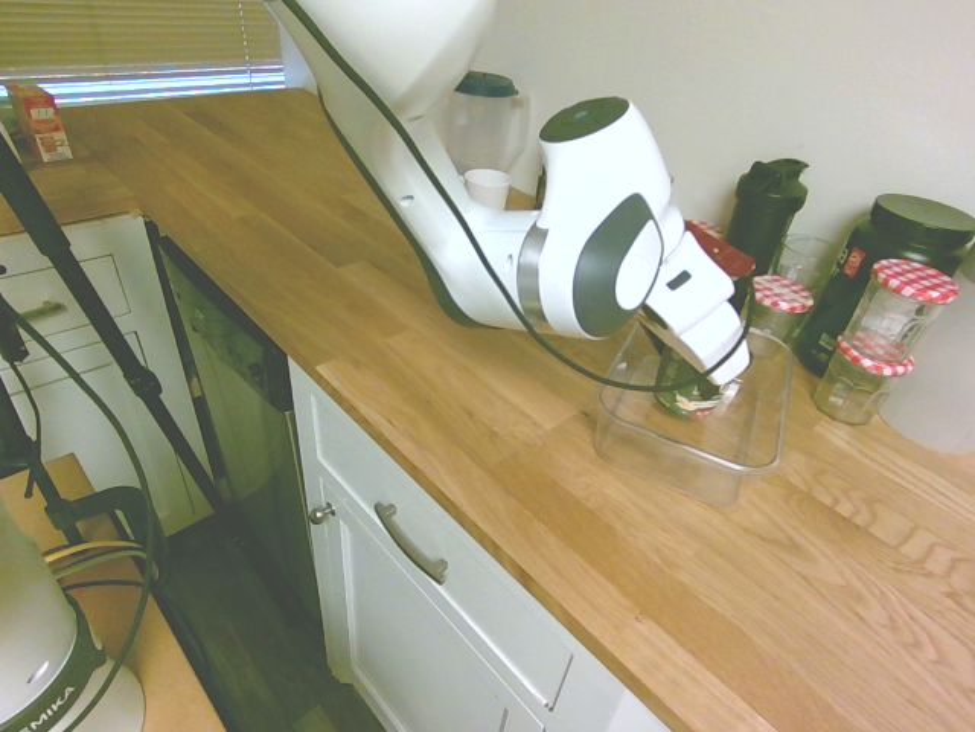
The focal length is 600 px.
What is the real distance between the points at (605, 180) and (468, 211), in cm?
11.2
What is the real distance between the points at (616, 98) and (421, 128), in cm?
14.9
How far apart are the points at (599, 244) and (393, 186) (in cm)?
14.6
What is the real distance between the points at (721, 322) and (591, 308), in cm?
14.8
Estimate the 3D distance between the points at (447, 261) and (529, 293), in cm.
7.8
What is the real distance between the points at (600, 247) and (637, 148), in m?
0.086
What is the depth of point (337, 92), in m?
0.317
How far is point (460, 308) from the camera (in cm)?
48.9
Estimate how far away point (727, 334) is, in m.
0.498
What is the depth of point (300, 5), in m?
0.264
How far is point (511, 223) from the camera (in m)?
0.455
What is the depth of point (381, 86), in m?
0.294
